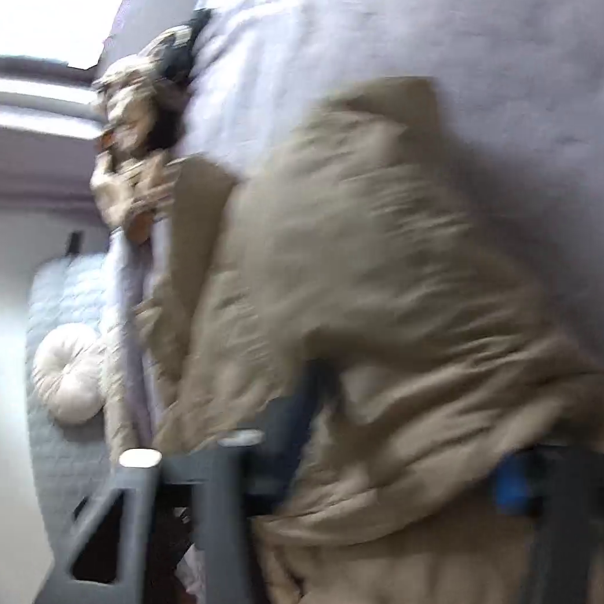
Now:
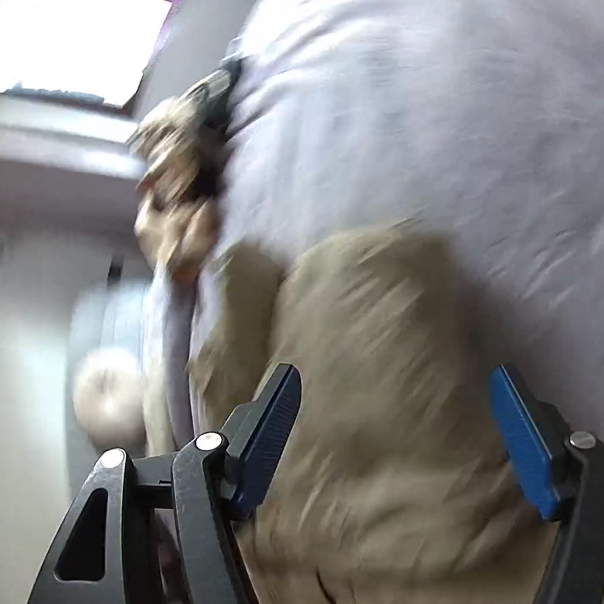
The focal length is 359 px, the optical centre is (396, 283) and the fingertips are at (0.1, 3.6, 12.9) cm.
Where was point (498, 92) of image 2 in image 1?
out of view
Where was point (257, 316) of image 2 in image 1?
[203, 229]
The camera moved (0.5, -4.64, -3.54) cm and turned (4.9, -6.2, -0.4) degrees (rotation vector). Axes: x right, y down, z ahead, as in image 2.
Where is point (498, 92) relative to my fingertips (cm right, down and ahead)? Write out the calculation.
Match in image 1: out of view, so can't triangulate
Estimated depth: about 18.7 cm
Right of the camera: about 6.1 cm
Down from the camera: about -11.5 cm
From the fingertips = (right, down, depth) - fingertips = (6.1, -11.5, 18.7) - (0.1, 3.6, 12.9) = (6.0, -15.1, 5.8) cm
Would the fingertips close on that exact spot? no
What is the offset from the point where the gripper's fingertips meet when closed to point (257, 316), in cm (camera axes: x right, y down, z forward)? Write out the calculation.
Match in image 1: (203, 229)
Lens distortion: too large to triangulate
Estimated depth: about 29.9 cm
Right of the camera: about -12.2 cm
Down from the camera: about 2.9 cm
From the fingertips = (right, down, depth) - fingertips = (-12.2, 2.9, 29.9) - (0.1, 3.6, 12.9) = (-12.3, -0.7, 17.0) cm
Would the fingertips close on that exact spot? no
